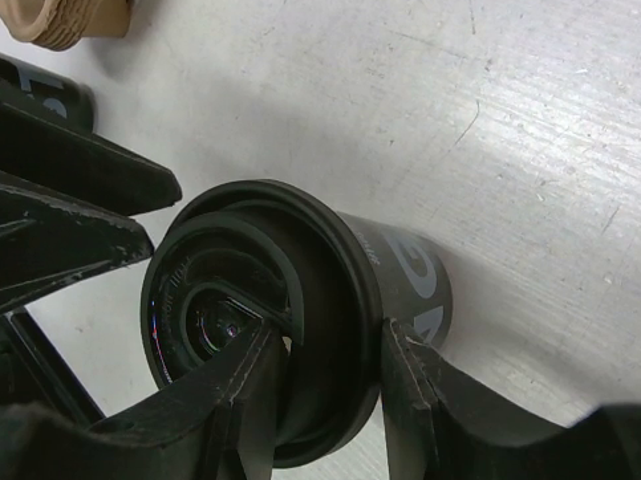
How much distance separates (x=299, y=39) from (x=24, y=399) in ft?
1.234

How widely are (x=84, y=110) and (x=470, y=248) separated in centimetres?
30.8

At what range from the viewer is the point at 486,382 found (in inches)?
8.43

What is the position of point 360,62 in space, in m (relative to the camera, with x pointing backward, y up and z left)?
(-0.255, 0.086, -0.019)

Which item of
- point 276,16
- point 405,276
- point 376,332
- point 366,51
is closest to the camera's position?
point 376,332

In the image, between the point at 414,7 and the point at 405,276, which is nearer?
the point at 405,276

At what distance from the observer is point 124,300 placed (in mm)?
373

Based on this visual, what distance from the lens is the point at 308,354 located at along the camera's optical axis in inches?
5.14

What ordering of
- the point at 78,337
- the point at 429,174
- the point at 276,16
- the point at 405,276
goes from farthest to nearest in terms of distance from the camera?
1. the point at 78,337
2. the point at 276,16
3. the point at 429,174
4. the point at 405,276

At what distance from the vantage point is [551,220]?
0.199 meters

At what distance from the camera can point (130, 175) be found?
0.648 feet

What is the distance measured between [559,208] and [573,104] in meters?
0.040

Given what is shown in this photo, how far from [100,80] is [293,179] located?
8.25 inches

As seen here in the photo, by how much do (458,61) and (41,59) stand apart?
38.1 centimetres

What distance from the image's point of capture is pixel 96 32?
35.5 centimetres

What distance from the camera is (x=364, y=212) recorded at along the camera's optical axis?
252 millimetres

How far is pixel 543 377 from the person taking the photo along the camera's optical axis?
7.88 inches

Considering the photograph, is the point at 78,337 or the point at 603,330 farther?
the point at 78,337

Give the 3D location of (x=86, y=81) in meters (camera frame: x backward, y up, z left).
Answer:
(-0.406, 0.122, 0.180)

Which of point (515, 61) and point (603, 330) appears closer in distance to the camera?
point (603, 330)

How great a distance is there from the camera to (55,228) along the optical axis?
0.541ft

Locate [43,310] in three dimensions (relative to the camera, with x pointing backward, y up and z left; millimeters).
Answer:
(-447, -61, 236)

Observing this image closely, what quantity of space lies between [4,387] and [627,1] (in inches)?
19.83
